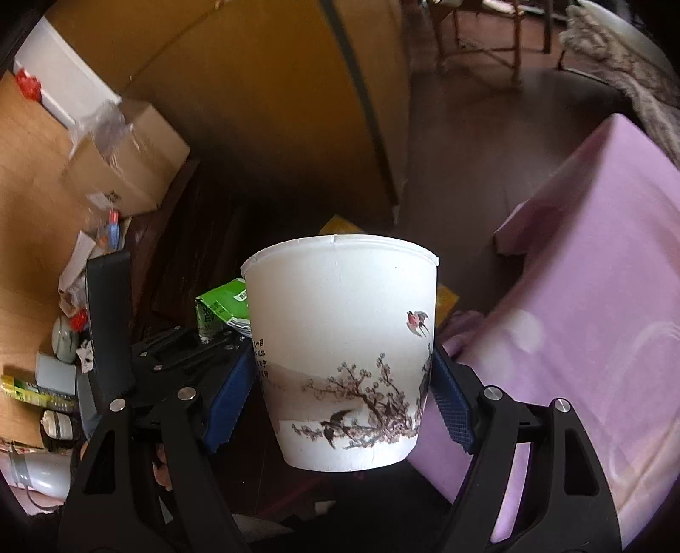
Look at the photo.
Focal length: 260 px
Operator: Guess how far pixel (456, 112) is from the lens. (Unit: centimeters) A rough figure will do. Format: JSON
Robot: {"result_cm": 87}
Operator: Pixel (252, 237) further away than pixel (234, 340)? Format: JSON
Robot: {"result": true}
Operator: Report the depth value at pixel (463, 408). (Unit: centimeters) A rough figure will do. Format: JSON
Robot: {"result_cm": 7}
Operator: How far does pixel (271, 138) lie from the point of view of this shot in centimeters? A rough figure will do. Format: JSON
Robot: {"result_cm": 50}
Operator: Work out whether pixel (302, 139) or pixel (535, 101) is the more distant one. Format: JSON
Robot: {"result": "pixel (535, 101)"}
